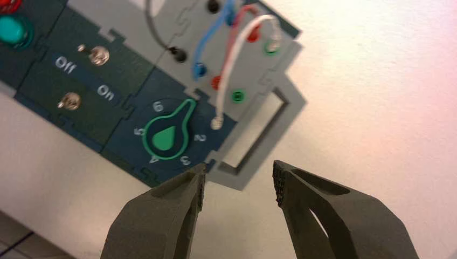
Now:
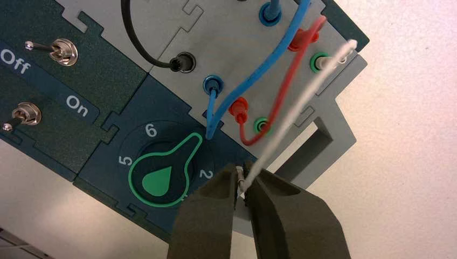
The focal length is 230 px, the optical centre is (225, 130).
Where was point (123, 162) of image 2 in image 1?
[138, 132]
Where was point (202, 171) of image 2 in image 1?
[196, 136]
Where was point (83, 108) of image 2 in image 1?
[109, 94]
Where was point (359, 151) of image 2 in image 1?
[326, 129]
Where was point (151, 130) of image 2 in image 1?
[158, 106]
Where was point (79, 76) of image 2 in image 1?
[108, 71]
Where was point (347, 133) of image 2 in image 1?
[299, 96]
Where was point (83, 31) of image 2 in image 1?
[112, 41]
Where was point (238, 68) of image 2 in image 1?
[216, 57]
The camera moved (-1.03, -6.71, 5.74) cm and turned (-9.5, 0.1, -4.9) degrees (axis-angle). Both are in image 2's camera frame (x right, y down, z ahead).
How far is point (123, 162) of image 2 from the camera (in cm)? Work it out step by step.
In image 1: (138, 132)
Lens distortion: small
Without the rotation = (138, 132) rotated by (9.5, -0.1, 4.9) degrees = (138, 86)
Parallax in y = 86 - 162 = -76 px
Pixels from centre = 86 - 130 = -44 px
Depth = (focal length * move down - pixels from centre * move ahead) / parallax = (230 * (-6.71) - (-44) * 5.74) / (-76) = (-1543.3 - (-252.56)) / (-76) = -1290.74 / (-76) = 17.0 cm
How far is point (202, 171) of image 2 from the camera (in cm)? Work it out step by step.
In image 1: (196, 136)
Lens distortion: small
Without the rotation = (196, 136) rotated by (9.5, -0.1, 4.9) degrees = (197, 95)
Parallax in y = 95 - 171 = -76 px
Pixels from centre = 95 - 130 = -35 px
Depth = (focal length * move down - pixels from centre * move ahead) / parallax = (230 * (-6.71) - (-35) * 5.74) / (-76) = (-1543.3 - (-200.9)) / (-76) = -1342.4 / (-76) = 17.7 cm
